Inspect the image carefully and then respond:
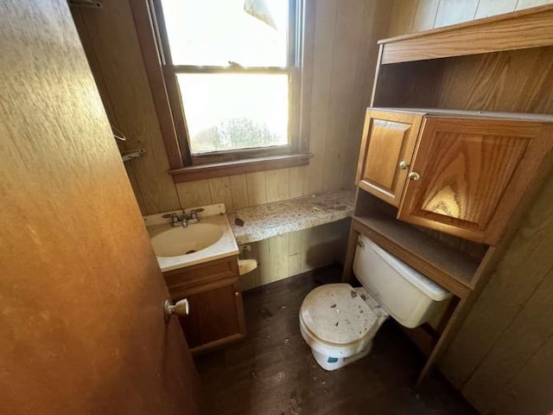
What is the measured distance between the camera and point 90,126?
44 centimetres

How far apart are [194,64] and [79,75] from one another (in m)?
0.79

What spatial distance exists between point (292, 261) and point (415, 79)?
138cm

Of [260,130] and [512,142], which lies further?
[260,130]

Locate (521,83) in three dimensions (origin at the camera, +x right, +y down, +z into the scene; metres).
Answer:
(0.87, -0.44, 0.81)

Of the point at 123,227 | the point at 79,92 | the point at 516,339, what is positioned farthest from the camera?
the point at 516,339

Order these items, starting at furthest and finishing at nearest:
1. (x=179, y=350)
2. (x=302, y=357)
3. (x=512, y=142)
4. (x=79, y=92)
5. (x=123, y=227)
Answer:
(x=302, y=357)
(x=179, y=350)
(x=512, y=142)
(x=123, y=227)
(x=79, y=92)

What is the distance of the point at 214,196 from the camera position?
1.37 m

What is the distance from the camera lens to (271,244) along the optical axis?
1.66m

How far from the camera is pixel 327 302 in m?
1.21

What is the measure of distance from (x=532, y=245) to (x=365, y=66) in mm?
1177

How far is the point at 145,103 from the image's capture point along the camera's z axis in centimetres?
105

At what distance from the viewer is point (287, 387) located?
1.22 meters

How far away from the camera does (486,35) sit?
0.68 m

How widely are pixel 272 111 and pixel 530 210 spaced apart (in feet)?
3.91

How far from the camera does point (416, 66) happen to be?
3.55 ft

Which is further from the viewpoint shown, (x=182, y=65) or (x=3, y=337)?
(x=182, y=65)

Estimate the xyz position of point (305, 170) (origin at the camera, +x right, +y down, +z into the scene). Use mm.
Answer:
(193, -245, 1524)

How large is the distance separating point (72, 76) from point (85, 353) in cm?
47

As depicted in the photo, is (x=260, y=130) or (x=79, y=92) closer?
(x=79, y=92)

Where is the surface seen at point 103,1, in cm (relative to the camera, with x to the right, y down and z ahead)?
(-66, -78, 87)

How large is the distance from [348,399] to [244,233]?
39.5 inches

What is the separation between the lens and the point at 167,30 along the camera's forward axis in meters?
1.01
